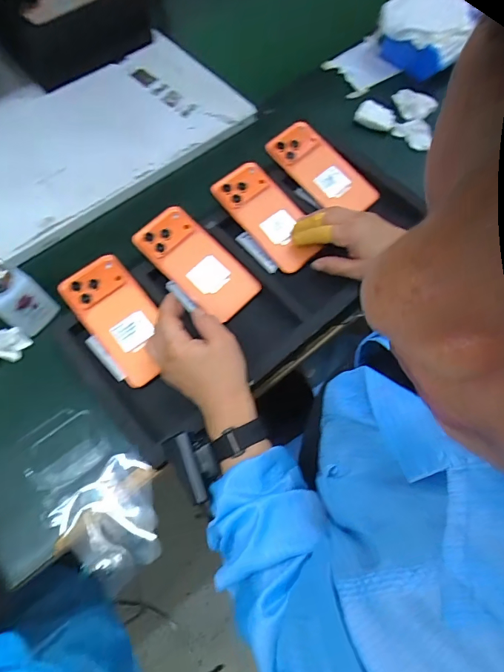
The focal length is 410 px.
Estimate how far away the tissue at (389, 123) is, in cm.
67.1
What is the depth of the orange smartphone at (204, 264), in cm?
53.6
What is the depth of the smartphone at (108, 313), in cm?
50.7
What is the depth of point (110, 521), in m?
0.435
